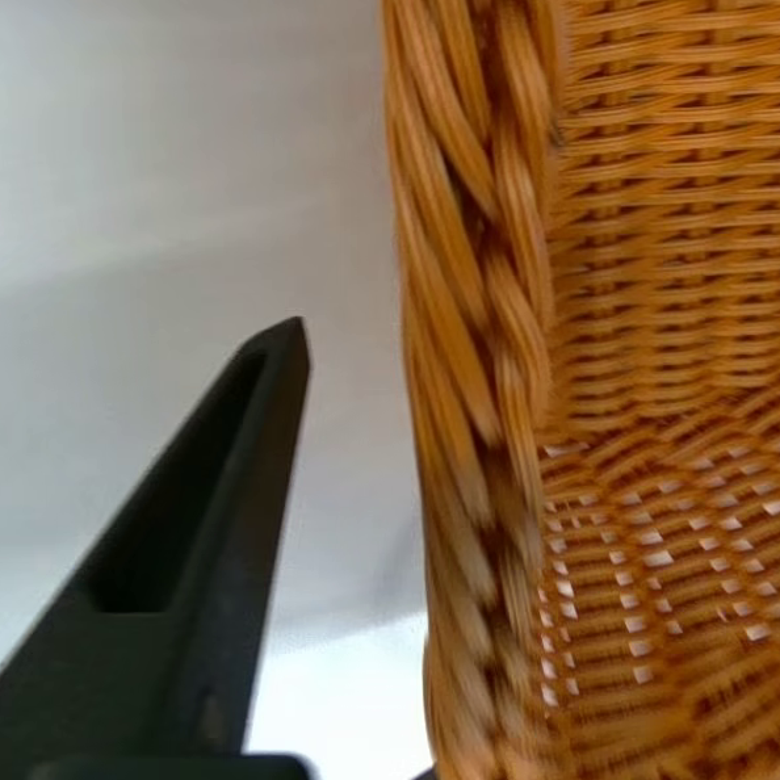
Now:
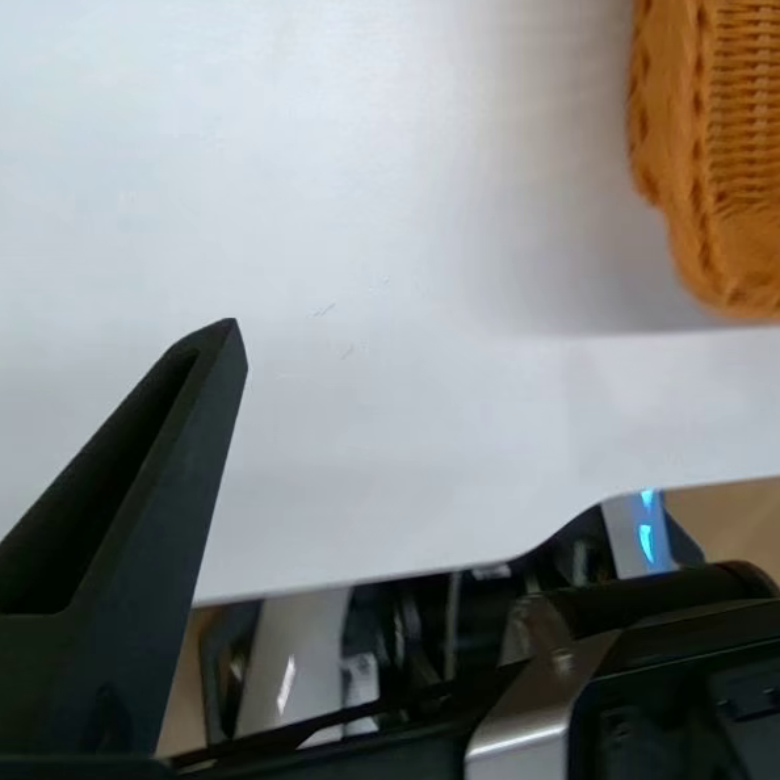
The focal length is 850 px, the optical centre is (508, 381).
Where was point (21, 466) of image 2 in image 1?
out of view
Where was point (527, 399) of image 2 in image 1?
[303, 704]
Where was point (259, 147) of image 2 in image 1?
out of view
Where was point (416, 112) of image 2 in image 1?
out of view
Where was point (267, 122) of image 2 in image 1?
out of view
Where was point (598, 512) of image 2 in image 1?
[433, 768]
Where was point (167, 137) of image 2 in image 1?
out of view
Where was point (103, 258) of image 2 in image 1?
out of view
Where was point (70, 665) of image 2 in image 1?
on the gripper
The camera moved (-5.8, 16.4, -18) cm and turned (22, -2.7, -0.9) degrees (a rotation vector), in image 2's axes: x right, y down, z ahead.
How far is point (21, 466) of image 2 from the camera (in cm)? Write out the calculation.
Match in image 1: out of view, so can't triangulate
Depth ≈ 30.1 cm
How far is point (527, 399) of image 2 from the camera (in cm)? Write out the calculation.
Match in image 1: (303, 704)
Lens distortion: small
With the camera's turn undone = (303, 704) rotated by (-22, 2.7, 0.9) degrees = (287, 1156)
Shift in y = 1156 − 399 = 757 px
Pixels from centre = 1156 − 381 = 775 px
Depth = (focal length × move down − pixels from centre × move ahead) ÷ shift = (850 × 16.4 − 775 × (-18)) ÷ 757 = (13940 − (-13950)) ÷ 757 = 27890 ÷ 757 = 36.8 cm
